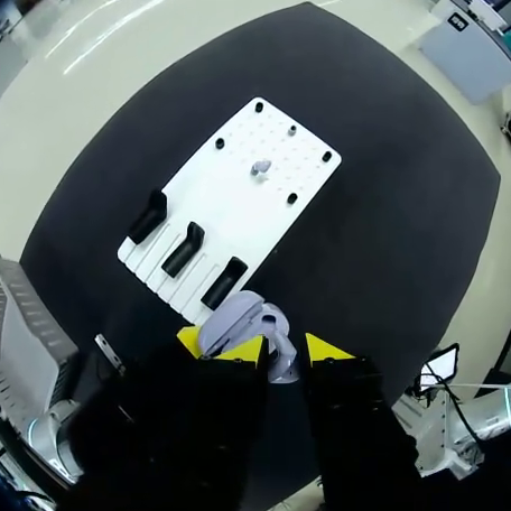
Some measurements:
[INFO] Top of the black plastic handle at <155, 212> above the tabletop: 3.9 centimeters
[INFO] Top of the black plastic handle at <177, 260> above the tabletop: 4.0 centimeters
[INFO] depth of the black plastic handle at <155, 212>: 23.8 centimeters
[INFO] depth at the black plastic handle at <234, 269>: 25.4 centimeters
